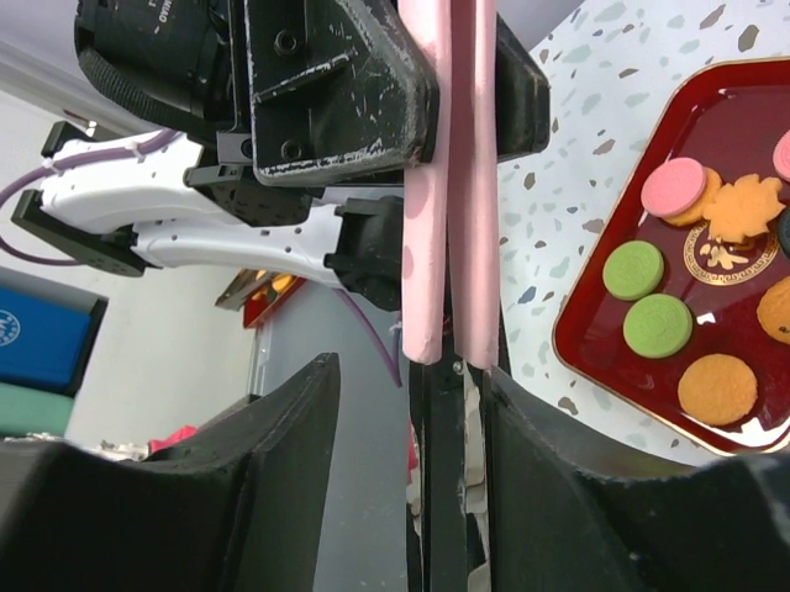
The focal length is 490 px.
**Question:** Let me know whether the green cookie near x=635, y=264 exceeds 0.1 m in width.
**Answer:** no

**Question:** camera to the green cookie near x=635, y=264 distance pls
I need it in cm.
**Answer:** 35.1 cm from the camera.

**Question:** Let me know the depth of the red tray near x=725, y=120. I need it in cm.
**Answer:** Looks like 34.1 cm.

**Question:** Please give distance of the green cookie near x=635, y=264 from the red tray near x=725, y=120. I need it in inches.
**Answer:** Estimated: 4.7 in.

